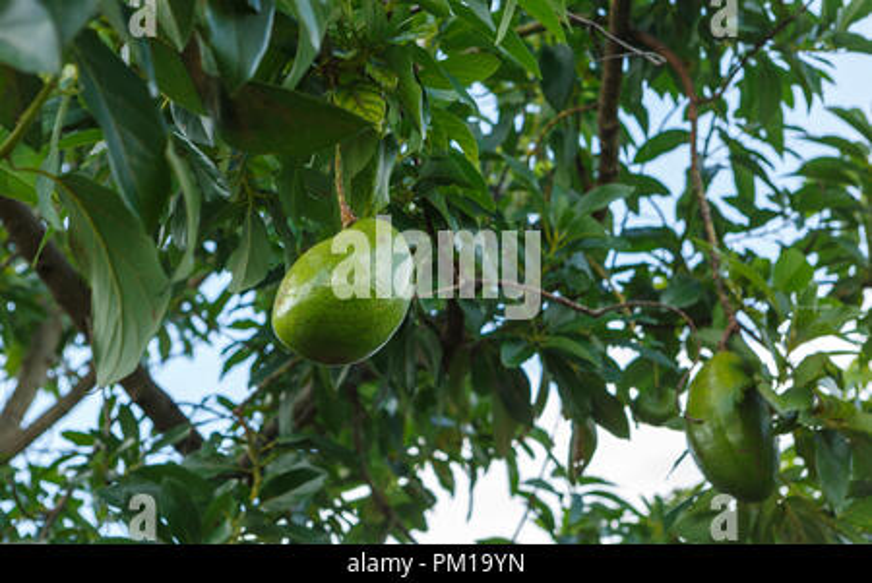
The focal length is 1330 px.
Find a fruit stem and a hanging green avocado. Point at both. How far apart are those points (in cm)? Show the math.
Fruit stem: pixel (342, 190), depth ≈ 99.0 cm
Hanging green avocado: pixel (731, 430), depth ≈ 122.3 cm
Gap across the image ≈ 39.8 cm
Depth gap = 122.3 - 99.0 = 23.3 cm
Straight-line distance = sqrt(gap across the image^2 + depth gap^2) = sqrt(39.8^2 + 23.3^2) = 46.1 cm
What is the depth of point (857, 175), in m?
1.743
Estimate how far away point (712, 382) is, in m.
1.259
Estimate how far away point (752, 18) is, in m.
1.709
